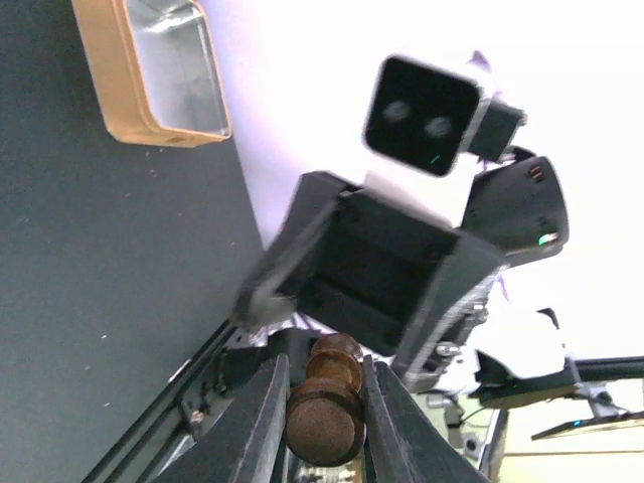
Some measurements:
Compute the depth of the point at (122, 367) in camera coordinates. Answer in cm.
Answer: 38.2 cm
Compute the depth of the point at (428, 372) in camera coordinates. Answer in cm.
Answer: 16.5 cm
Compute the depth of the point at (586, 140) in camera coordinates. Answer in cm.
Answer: 64.8 cm
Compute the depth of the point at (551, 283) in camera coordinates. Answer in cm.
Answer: 73.1 cm
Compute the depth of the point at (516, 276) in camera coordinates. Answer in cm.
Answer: 73.7 cm
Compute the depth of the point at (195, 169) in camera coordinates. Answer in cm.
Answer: 56.8 cm
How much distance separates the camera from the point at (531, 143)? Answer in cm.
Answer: 66.6 cm
